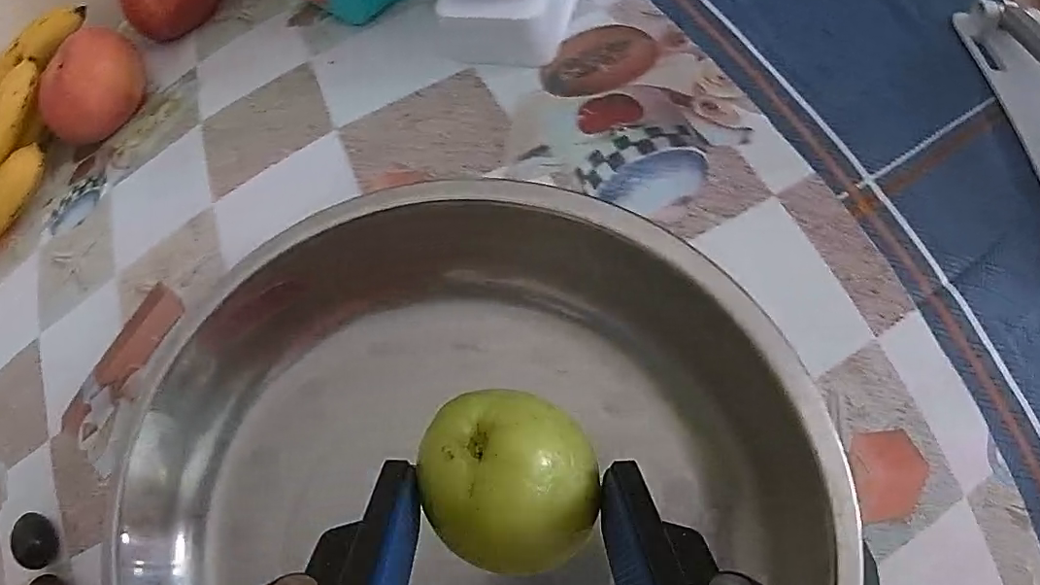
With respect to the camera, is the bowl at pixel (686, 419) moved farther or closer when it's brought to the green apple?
Closer

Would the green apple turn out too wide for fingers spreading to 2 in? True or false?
False

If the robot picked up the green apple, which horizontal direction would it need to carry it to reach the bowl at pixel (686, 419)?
Right

